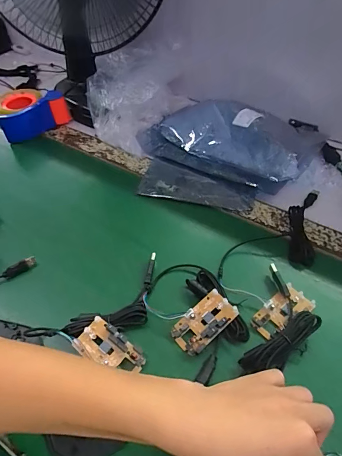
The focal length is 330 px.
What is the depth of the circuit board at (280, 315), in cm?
42.0
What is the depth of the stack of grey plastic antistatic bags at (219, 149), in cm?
61.3
